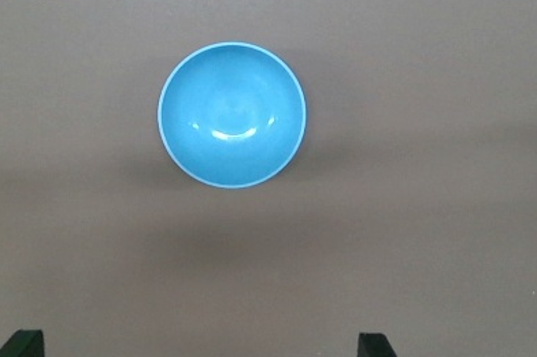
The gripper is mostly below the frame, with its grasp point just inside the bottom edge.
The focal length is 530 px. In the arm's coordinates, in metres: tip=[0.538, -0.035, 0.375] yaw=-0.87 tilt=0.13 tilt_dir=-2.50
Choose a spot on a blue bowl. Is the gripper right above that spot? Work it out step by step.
Blue bowl: at (230, 110)
Spot straight below the gripper: (229, 128)
Gap right in the image: about 0.002 m
Gap up in the image: about 0.017 m
Image right, in the arm's axes = (cos(yaw), sin(yaw)) = (cos(-0.87), sin(-0.87)) = (0.645, -0.764)
Image up, in the arm's axes = (-sin(yaw), cos(yaw)) = (0.764, 0.645)
Move = gap right * image right + gap up * image up = 0.002 * (0.645, -0.764) + 0.017 * (0.764, 0.645) = (0.014, 0.009) m
Goal = tip + move = (0.538, -0.035) + (0.014, 0.009) = (0.552, -0.026) m
Length of the move = sqrt(0.014^2 + 0.009^2) = 0.017 m
Lined up (within 0.02 m)? 0.017 < 0.02, so yes
